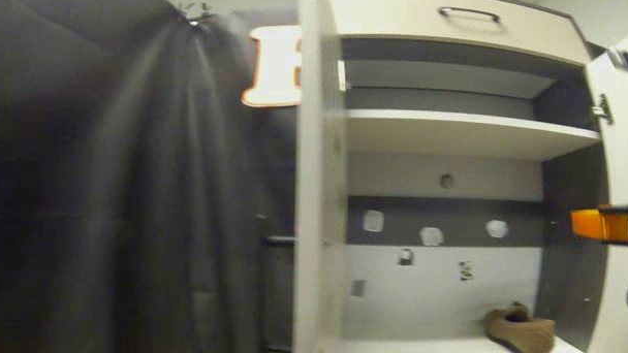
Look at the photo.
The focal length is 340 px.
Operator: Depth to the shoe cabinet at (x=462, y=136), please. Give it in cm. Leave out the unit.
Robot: 60.6
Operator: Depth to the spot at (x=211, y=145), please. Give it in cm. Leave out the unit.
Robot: 91.3
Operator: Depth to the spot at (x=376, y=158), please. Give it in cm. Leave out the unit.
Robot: 77.3
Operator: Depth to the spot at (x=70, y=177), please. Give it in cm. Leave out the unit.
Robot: 44.7
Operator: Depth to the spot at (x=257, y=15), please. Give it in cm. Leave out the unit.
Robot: 95.3
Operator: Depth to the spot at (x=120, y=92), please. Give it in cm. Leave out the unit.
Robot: 59.0
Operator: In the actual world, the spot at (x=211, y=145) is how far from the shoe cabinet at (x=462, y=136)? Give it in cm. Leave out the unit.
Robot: 65.6
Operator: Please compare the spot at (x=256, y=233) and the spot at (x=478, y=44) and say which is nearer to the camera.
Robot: spot at (x=478, y=44)
